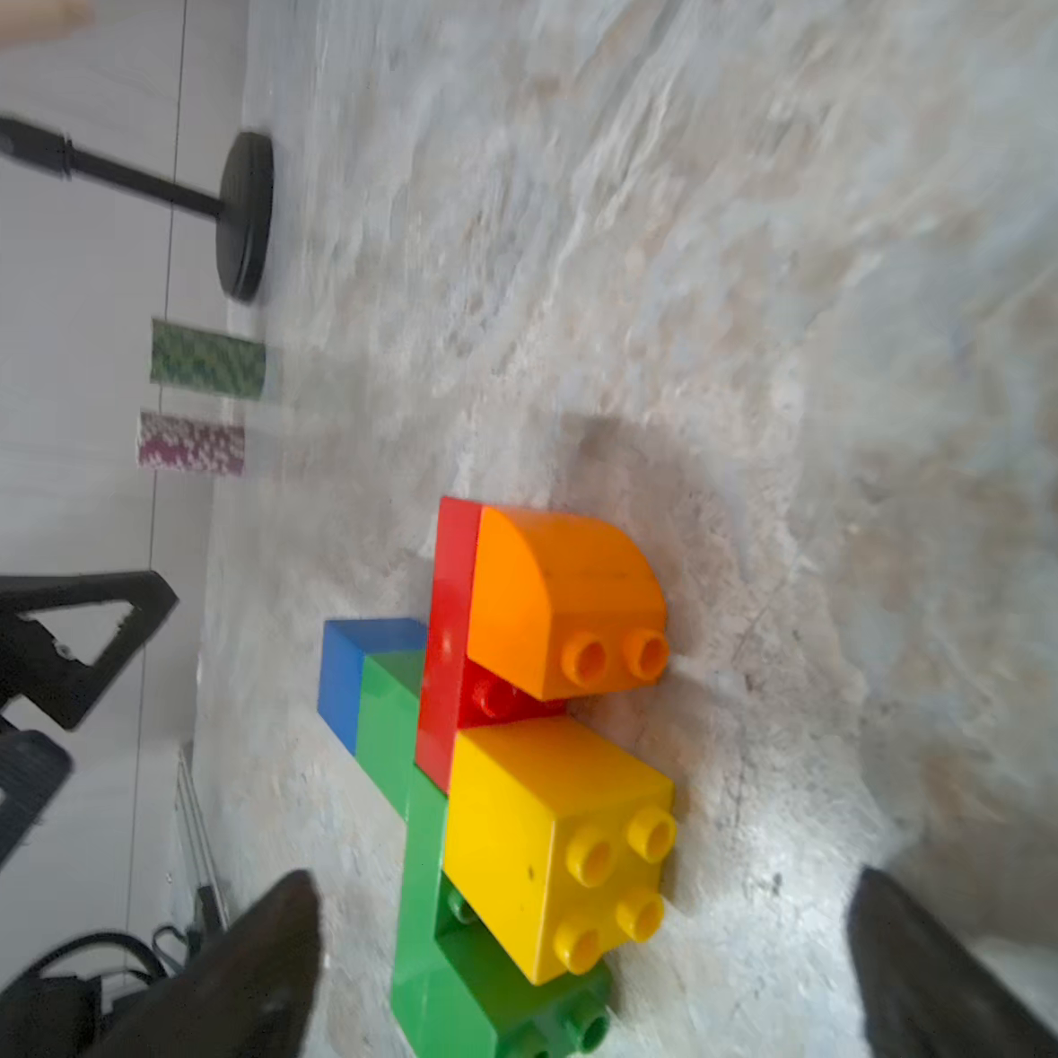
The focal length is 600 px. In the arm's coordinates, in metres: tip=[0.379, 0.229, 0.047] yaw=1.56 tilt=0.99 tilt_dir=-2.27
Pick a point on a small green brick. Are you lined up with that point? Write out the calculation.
Small green brick: pixel (390, 670)
Spot straight below the gripper: (729, 840)
Gap right in the picture ~ -0.095 m
Gap up in the picture ~ 0.026 m
Picture right, in the arm's axes = (cos(yaw), sin(yaw)) = (cos(1.56), sin(1.56)) = (0.011, 1.000)
Picture up, in the arm's axes = (-sin(yaw), cos(yaw)) = (-1.000, 0.011)
Move = gap right * picture right + gap up * picture up = -0.095 * (0.011, 1.000) + 0.026 * (-1.000, 0.011) = (-0.027, -0.095) m
New position = tip + move = (0.379, 0.229) + (-0.027, -0.095) = (0.352, 0.134) m
Length of the move = sqrt((-0.027)**2 + (-0.095)**2) = 0.099 m
Lined up (within 0.02 m)? 0.099 >= 0.02, so no
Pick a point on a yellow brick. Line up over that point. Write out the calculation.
Yellow brick: pixel (558, 808)
Spot straight below the gripper: (729, 840)
Gap right in the picture ~ -0.015 m
Gap up in the picture ~ 0.008 m
Picture right, in the arm's axes = (cos(yaw), sin(yaw)) = (cos(1.56), sin(1.56)) = (0.011, 1.000)
Picture up, in the arm's axes = (-sin(yaw), cos(yaw)) = (-1.000, 0.011)
Move = gap right * picture right + gap up * picture up = -0.015 * (0.011, 1.000) + 0.008 * (-1.000, 0.011) = (-0.008, -0.015) m
New position = tip + move = (0.379, 0.229) + (-0.008, -0.015) = (0.371, 0.214) m
Length of the move = sqrt((-0.008)**2 + (-0.015)**2) = 0.017 m
Lined up to begin with (within 0.02 m)? 0.017 < 0.02, so yes
